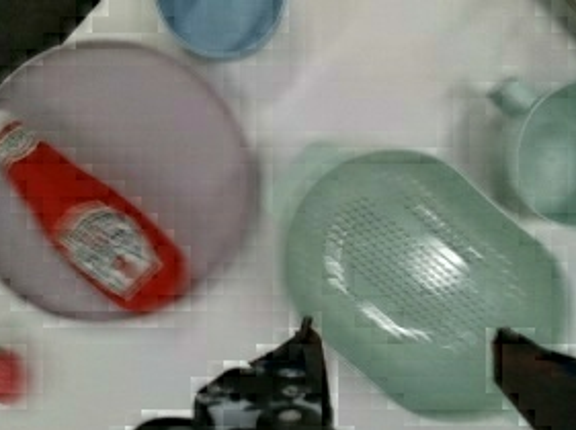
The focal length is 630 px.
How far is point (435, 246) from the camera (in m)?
0.545
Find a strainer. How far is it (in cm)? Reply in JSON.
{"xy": [419, 267], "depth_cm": 54.3}
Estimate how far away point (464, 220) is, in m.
0.535
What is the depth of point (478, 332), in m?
0.537
